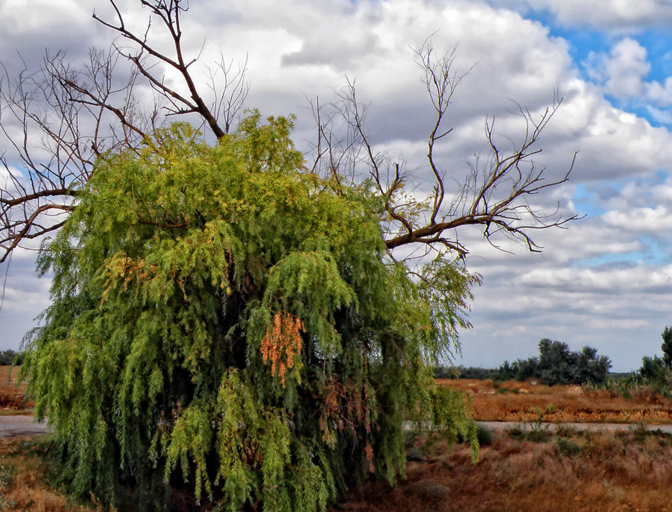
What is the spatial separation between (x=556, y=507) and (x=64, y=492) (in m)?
9.29

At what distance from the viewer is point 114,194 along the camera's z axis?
10.2m

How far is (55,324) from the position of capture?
37.2 ft

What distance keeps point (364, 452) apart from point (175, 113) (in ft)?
28.2

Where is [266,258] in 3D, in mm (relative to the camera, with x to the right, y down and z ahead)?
(-1185, 41, 10470)

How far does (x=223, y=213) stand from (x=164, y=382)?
3.20 m

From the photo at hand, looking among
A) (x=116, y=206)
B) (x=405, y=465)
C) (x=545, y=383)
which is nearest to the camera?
(x=116, y=206)

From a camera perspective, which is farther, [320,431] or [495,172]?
[495,172]

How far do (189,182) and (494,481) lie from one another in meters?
9.47

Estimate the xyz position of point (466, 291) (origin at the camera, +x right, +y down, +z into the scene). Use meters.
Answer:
(2.56, 0.70, 12.26)

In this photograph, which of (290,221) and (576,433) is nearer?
(290,221)

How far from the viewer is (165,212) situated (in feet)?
35.0

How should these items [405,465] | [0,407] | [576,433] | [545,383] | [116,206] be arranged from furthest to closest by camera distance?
[545,383] > [0,407] > [576,433] > [405,465] > [116,206]

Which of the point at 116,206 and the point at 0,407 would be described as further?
the point at 0,407

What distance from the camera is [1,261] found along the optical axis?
11.7 metres

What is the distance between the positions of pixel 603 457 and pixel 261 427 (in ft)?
30.7

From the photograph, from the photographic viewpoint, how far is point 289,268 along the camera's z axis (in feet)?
31.1

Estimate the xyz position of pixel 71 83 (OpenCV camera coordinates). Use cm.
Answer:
(-645, -422, 1480)

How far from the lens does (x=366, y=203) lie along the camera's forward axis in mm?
11773

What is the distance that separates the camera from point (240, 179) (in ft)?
34.1

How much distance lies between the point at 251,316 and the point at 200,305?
3.69ft

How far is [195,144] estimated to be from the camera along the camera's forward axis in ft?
37.1

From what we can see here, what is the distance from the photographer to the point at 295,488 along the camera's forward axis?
33.3ft
